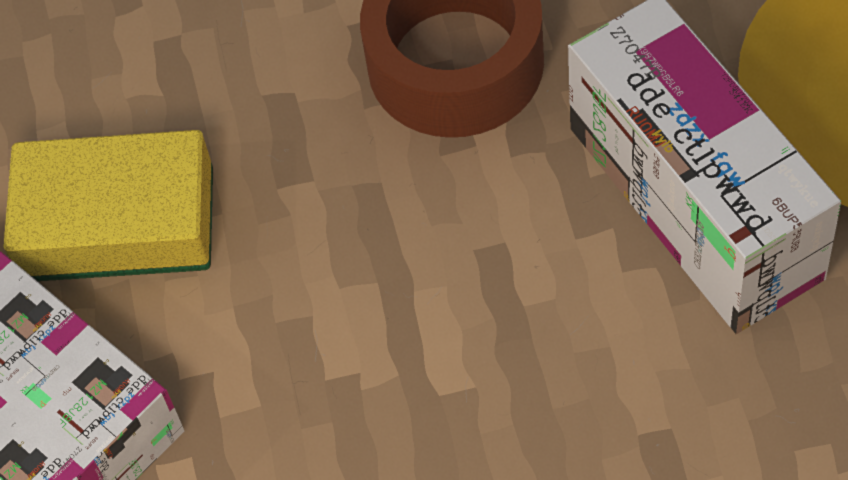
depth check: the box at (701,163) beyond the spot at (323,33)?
no
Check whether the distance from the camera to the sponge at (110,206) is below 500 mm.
no
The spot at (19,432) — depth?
1075 mm
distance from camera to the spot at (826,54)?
1214 mm
